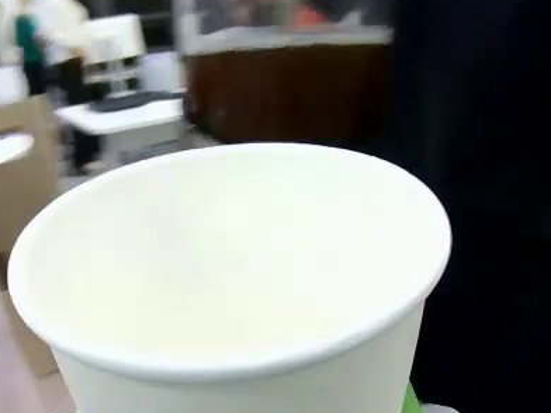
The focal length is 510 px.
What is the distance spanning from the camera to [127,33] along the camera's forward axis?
16.192ft

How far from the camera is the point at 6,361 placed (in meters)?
0.416

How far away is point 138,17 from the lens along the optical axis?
6274 mm

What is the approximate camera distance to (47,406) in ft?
1.185

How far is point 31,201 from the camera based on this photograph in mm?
447

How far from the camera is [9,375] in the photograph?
397 mm

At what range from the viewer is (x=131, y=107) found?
1.672 meters

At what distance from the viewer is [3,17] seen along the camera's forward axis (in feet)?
17.326
